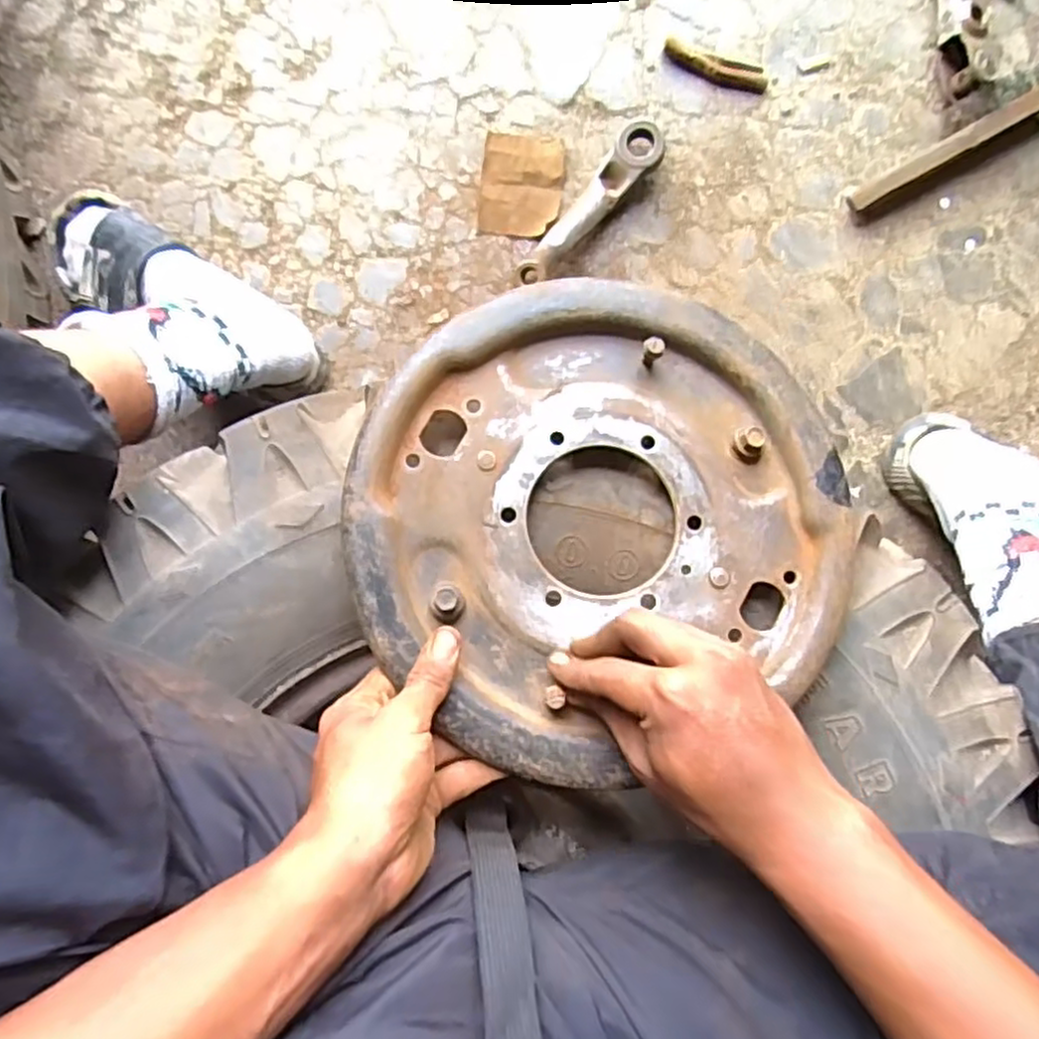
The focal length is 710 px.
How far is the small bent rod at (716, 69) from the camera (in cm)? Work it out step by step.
Edges: (663, 50), (768, 85)
Physical size ≈ 10.8 cm
Apparent size = √((768 - 663)² + (85 - 50)²) = 111 px
Distance from the camera = focal length · physical size / apparent size = 710 · 10.8 / 111 = 69.1 cm
